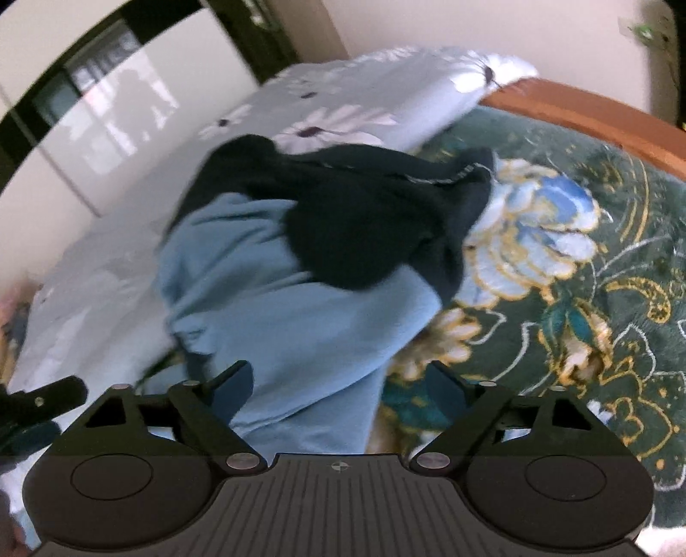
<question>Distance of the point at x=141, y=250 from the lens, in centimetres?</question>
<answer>~47.5 cm</answer>
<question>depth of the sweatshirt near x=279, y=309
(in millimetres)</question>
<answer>~234 mm</answer>
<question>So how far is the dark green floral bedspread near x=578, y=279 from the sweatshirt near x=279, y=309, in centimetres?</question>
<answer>~23.3 cm</answer>
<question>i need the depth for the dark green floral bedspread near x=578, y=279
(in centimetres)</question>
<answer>~19.8 cm</answer>
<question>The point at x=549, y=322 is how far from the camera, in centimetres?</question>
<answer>~19.3 cm</answer>
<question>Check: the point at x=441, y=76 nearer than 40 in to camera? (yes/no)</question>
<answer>Yes</answer>
